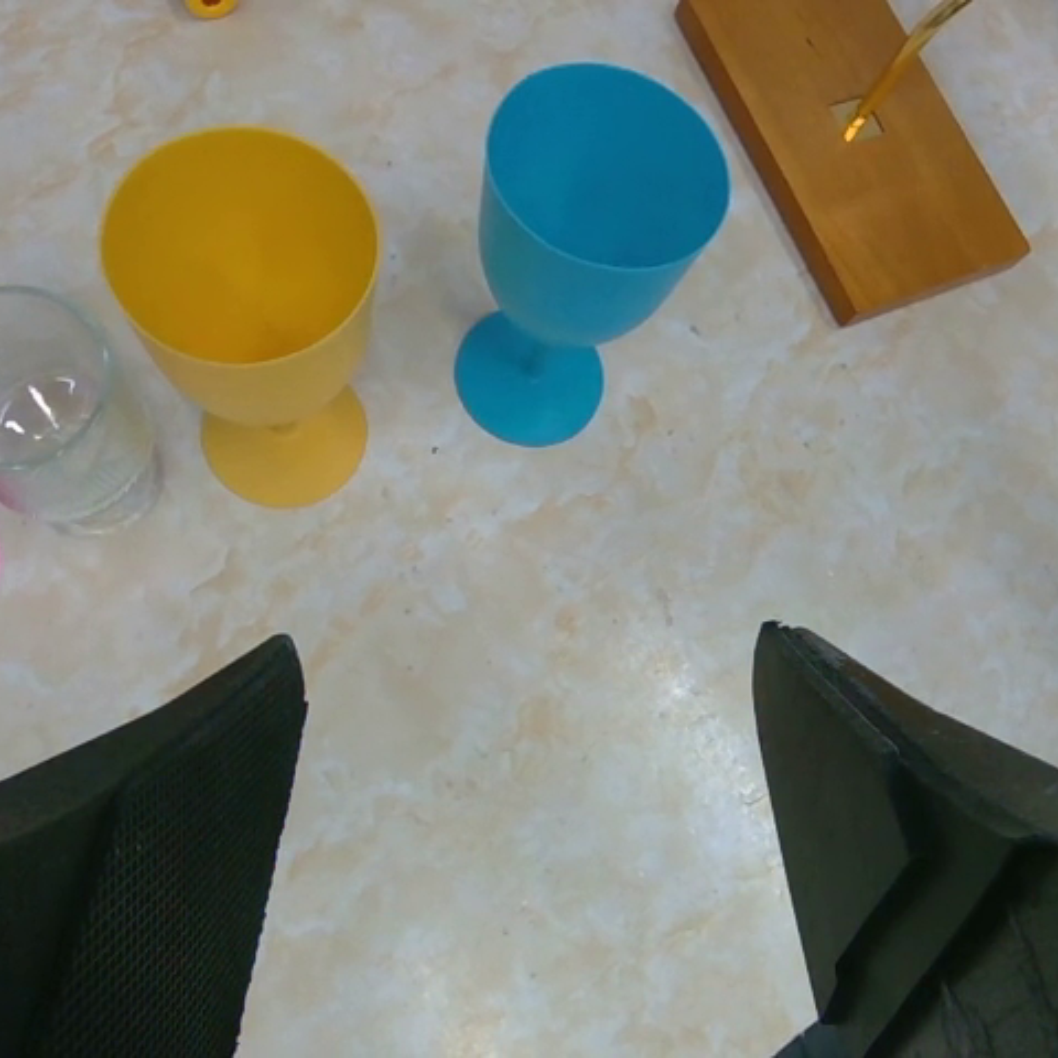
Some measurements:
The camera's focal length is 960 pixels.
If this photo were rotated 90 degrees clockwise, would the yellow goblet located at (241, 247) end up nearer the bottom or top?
Top.
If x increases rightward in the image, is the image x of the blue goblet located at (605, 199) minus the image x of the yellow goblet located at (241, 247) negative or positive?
Positive.
